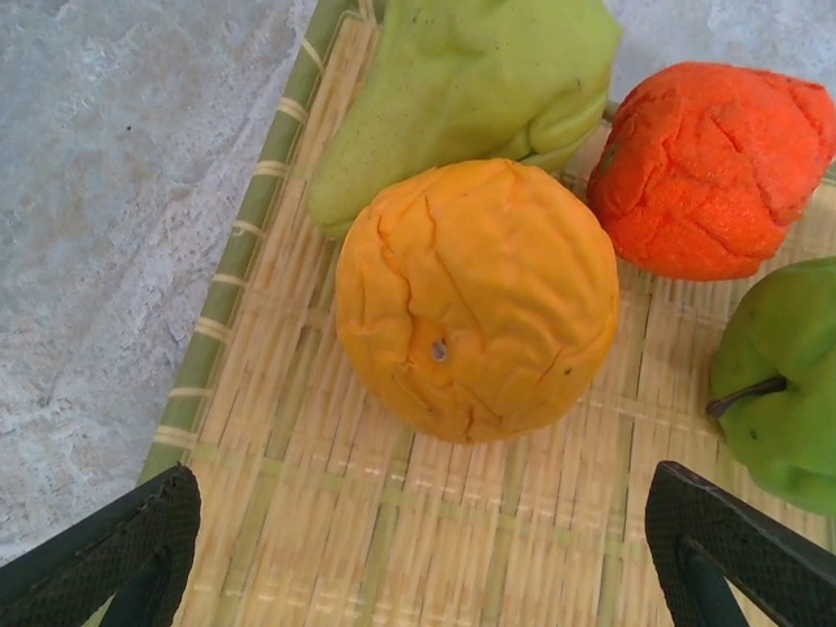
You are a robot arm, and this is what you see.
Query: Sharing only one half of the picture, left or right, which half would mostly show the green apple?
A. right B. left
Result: A
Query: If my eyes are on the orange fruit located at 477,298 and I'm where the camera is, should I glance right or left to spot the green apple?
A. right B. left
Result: A
